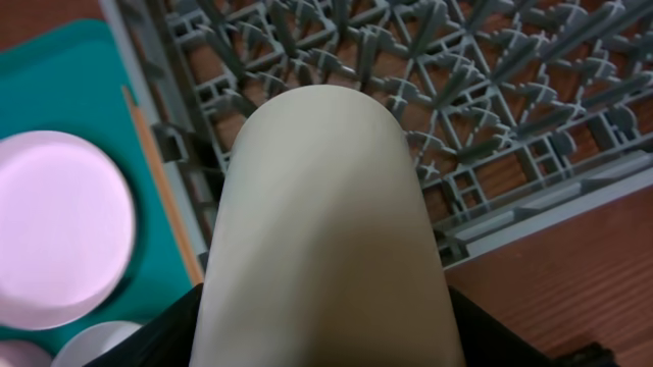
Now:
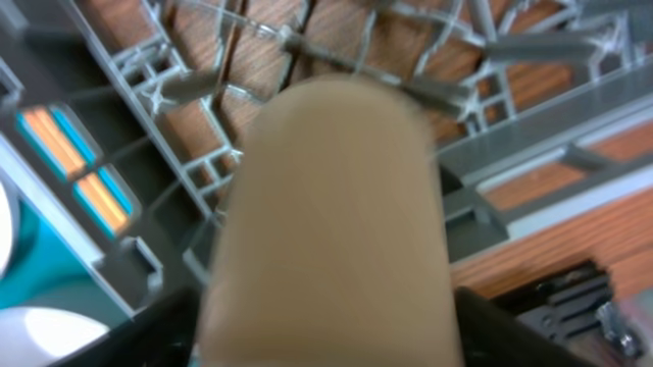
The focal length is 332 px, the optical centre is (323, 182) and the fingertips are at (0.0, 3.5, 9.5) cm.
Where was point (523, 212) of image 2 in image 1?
[478, 237]
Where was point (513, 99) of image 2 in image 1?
[482, 188]
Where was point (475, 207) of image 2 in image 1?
[451, 245]
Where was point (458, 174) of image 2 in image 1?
[443, 231]
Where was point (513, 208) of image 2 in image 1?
[473, 237]
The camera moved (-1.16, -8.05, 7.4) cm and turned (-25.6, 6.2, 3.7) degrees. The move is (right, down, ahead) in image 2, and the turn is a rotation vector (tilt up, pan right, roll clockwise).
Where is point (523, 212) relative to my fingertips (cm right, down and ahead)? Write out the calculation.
In image 1: (478, 237)
Lens distortion: small
Corrected for the turn = (478, 237) rotated by (25.6, -6.2, -3.7) degrees = (438, 77)
Disparity in y = 77 - 212 = -135 px
Pixels from centre = 77 - 182 = -105 px
Depth = (focal length * move down - pixels from centre * move ahead) / disparity = (332 * (-8.05) - (-105) * 7.4) / (-135) = (-2672.6 - (-777)) / (-135) = -1895.6 / (-135) = 14.0 cm
Right of the camera = (x - centre x) * depth / focal length = (523 - 323) * 14.0 / 332 = 8.4 cm
Down from the camera = (y - centre y) * depth / focal length = (212 - 182) * 14.0 / 332 = 1.3 cm
Offset = (right, down, depth) - fingertips = (8.4, 1.3, 14.0) - (0.0, 3.5, 9.5) = (8.4, -2.2, 4.5) cm
If I closed now, would that point be between the fingertips? no
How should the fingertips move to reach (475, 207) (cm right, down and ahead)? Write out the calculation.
In image 1: (451, 245)
Lens distortion: small
Corrected for the turn = (451, 245) rotated by (25.6, -6.2, -3.7) degrees = (412, 87)
Disparity in y = 87 - 207 = -120 px
Pixels from centre = 87 - 182 = -95 px
Depth = (focal length * move down - pixels from centre * move ahead) / disparity = (332 * (-8.05) - (-95) * 7.4) / (-120) = (-2672.6 - (-703)) / (-120) = -1969.6 / (-120) = 16.4 cm
Right of the camera = (x - centre x) * depth / focal length = (475 - 323) * 16.4 / 332 = 7.5 cm
Down from the camera = (y - centre y) * depth / focal length = (207 - 182) * 16.4 / 332 = 1.2 cm
Offset = (right, down, depth) - fingertips = (7.5, 1.2, 16.4) - (0.0, 3.5, 9.5) = (7.5, -2.3, 6.9) cm
If I closed now, would that point be between the fingertips? no
